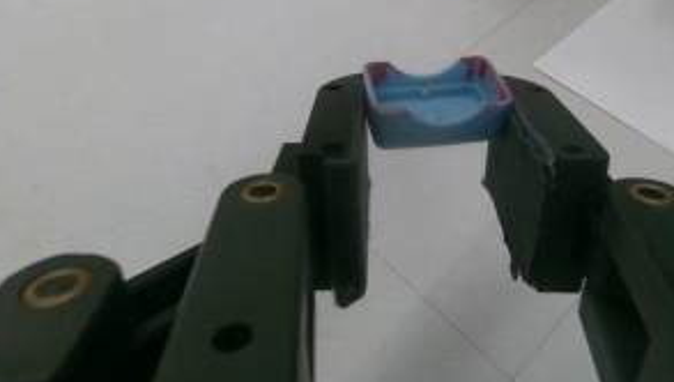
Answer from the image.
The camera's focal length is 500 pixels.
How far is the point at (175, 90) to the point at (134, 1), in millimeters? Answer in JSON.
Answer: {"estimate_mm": 72}
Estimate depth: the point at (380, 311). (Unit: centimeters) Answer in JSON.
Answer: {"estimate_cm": 14.9}
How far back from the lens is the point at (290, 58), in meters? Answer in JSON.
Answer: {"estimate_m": 0.213}
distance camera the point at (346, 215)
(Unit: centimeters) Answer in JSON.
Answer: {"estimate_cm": 7.9}
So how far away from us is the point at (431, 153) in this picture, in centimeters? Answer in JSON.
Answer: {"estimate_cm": 17.6}
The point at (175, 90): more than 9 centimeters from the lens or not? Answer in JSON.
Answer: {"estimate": true}
